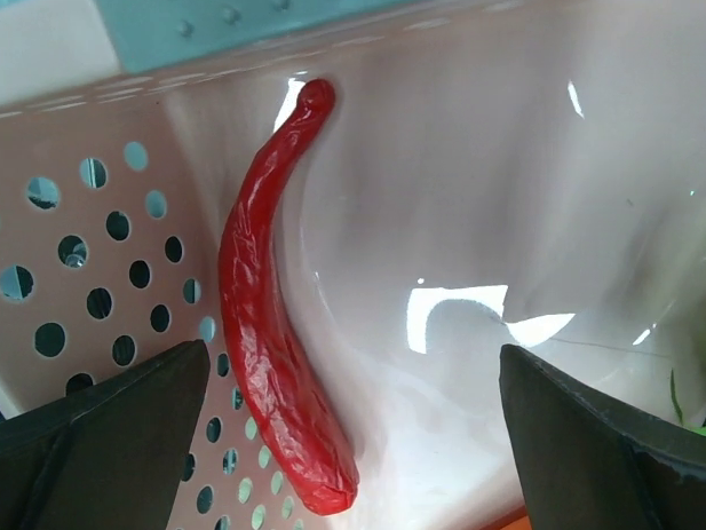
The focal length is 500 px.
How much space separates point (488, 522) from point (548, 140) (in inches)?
6.32

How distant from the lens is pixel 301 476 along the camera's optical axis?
0.552 feet

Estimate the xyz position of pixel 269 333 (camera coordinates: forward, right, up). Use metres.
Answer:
(0.160, -0.027, -0.022)

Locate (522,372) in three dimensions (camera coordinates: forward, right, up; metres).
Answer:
(0.122, 0.043, -0.027)

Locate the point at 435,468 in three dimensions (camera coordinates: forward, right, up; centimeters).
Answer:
(19.9, 3.4, -8.3)

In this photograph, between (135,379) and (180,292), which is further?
(180,292)

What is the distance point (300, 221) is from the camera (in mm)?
165

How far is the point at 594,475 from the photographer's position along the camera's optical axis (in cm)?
8.2

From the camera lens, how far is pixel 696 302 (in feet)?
0.461

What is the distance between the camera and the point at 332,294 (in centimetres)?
17.4

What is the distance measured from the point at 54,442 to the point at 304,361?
10.1cm

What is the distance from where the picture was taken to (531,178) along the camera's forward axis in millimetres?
138

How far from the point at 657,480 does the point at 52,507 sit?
9.0 centimetres

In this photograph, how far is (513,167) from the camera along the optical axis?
0.139 m

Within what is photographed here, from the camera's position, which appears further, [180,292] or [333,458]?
[333,458]

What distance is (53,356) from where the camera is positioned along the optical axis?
106 mm

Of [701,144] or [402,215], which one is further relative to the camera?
[402,215]

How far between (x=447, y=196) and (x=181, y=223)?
7.9 cm

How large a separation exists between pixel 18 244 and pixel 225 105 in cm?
7.1

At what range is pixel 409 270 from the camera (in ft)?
0.531

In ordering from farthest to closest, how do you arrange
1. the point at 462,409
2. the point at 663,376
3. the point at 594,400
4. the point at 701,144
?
the point at 462,409, the point at 663,376, the point at 701,144, the point at 594,400

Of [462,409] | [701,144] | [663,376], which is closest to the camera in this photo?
[701,144]
